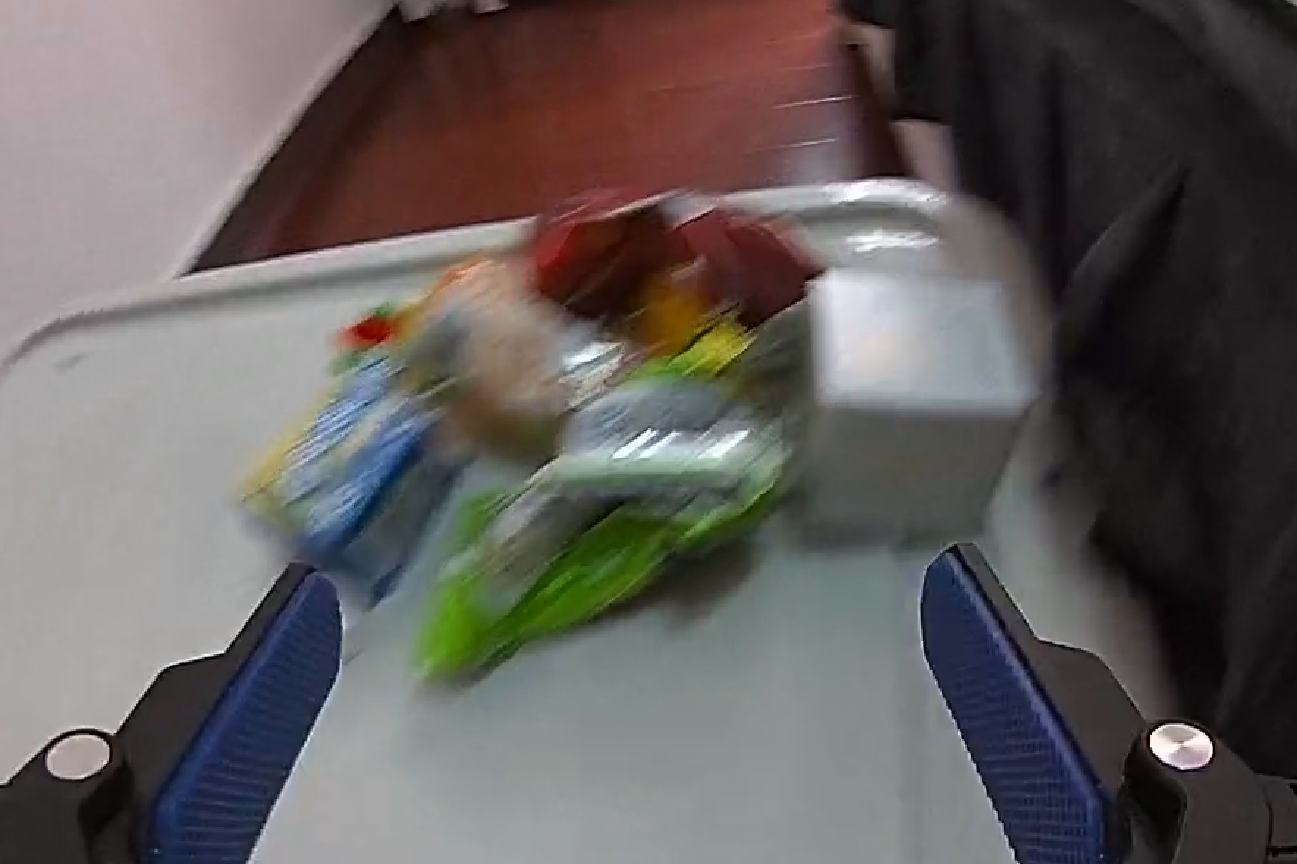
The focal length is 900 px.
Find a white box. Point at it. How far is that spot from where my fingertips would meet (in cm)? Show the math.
Where the fingertips would meet: pixel (640, 583), depth ≈ 12.9 cm
White box: pixel (920, 383), depth ≈ 24.8 cm
Ahead = object depth − fingertip depth = 24.8 − 12.9 = 11.9 cm
Right of the fingertips ≈ 8.1 cm
Down from the fingertips ≈ -2.3 cm
Distance = √(ahead² + right² + down²) = √(11.9² + 8.1² + (-2.3)²) = 14.6 cm
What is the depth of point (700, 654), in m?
0.269
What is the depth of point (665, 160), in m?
1.250
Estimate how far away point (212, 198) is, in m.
1.221
